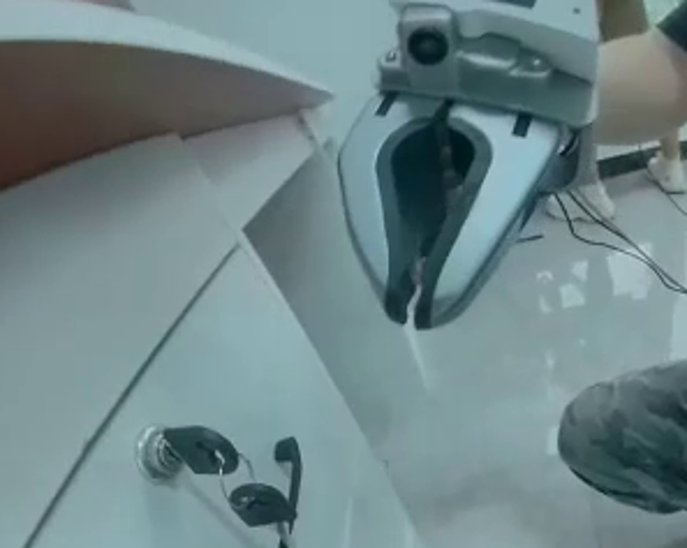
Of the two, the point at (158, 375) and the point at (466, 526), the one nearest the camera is the point at (158, 375).
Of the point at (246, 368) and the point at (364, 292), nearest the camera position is the point at (246, 368).
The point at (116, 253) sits 138mm from the camera.
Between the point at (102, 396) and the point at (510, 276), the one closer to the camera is the point at (102, 396).
